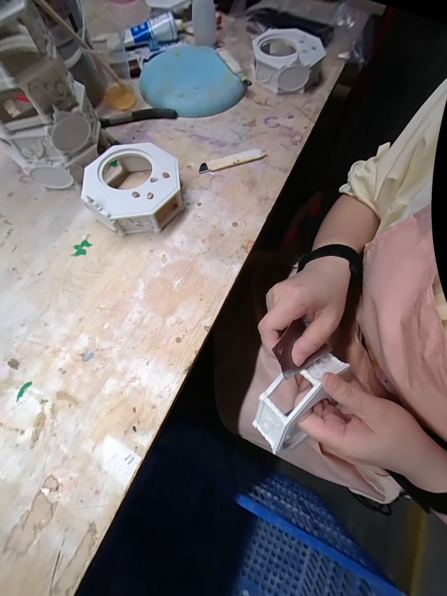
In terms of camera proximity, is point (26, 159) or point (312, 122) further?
point (312, 122)

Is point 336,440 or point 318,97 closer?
point 336,440

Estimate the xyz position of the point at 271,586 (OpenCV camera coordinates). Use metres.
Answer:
(0.165, 0.984, 0.762)

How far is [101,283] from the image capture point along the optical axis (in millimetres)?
261

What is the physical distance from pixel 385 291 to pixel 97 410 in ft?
1.00

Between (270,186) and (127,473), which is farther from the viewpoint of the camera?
(270,186)

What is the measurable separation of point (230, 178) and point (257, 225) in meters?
0.09

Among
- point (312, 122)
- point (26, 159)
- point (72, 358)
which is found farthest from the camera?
point (312, 122)

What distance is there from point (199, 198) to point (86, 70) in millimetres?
272

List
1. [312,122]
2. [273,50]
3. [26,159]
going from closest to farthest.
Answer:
[26,159] → [312,122] → [273,50]

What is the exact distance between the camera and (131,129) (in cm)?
35.7

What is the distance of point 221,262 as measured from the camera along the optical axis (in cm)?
27.2

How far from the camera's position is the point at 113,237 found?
11.20 inches

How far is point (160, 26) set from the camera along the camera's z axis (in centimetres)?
41.8

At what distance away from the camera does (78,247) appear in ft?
0.92

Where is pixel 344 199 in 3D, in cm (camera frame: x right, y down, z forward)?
(17.7, -14.4, 32.7)

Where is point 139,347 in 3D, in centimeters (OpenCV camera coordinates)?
(-8.9, 5.2, 23.6)

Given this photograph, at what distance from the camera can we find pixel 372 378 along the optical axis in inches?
11.55

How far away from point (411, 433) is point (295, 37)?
583mm

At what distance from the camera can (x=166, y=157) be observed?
0.28m

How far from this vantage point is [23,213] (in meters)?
0.30

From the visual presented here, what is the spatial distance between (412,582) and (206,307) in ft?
4.25

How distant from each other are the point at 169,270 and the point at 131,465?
0.641 ft
